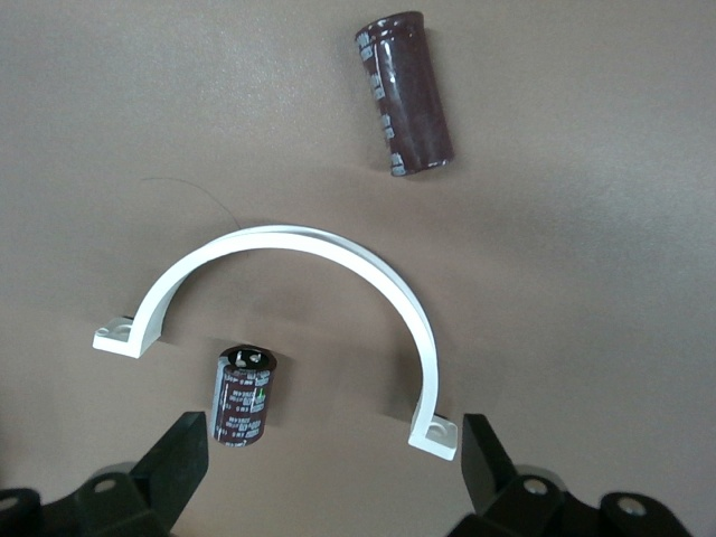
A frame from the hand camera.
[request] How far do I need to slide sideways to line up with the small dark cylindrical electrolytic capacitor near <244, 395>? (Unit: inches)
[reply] About 2.0 in to the left.
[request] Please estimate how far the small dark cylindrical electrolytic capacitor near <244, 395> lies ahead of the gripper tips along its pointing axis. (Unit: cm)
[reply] About 5.6 cm along the axis.
